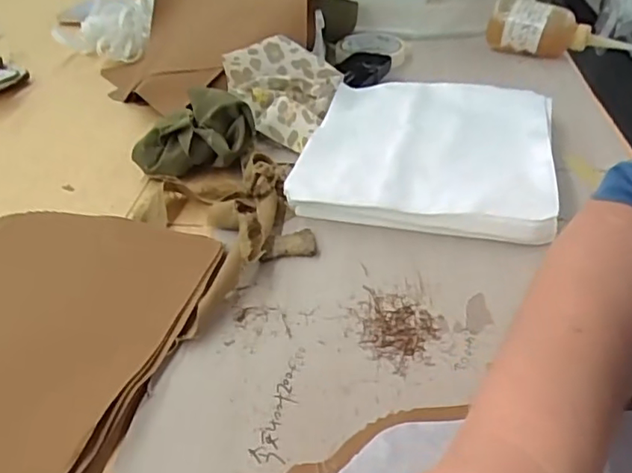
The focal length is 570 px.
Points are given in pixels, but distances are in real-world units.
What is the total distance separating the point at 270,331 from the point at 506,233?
0.644 ft

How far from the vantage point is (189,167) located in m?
0.53

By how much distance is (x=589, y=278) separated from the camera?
0.896ft

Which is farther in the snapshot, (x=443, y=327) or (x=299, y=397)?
(x=443, y=327)

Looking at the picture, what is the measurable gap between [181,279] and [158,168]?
0.14 m

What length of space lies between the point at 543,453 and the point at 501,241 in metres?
0.27

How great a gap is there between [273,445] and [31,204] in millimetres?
338

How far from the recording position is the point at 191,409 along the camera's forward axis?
33.9 centimetres

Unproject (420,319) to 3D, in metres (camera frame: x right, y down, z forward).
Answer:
(0.072, 0.057, 0.391)

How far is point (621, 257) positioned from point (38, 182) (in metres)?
0.49

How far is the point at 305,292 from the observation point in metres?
0.41

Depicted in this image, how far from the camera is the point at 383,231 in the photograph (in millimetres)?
471

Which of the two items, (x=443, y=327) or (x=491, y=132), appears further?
(x=491, y=132)

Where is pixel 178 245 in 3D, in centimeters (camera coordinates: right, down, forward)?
(-11.0, 0.7, 45.9)

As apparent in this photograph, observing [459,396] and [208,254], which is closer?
[459,396]

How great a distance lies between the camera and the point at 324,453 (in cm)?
31.4

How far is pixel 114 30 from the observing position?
0.76 metres

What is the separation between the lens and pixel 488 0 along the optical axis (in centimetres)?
82.9

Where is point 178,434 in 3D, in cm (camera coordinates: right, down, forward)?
(-7.8, 11.3, 32.6)

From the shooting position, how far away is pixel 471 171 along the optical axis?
1.596 feet

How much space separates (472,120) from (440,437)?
0.34m

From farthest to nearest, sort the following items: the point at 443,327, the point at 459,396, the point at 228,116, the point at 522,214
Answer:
the point at 228,116 > the point at 522,214 > the point at 443,327 > the point at 459,396

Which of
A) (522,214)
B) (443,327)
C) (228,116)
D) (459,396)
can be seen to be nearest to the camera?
(459,396)
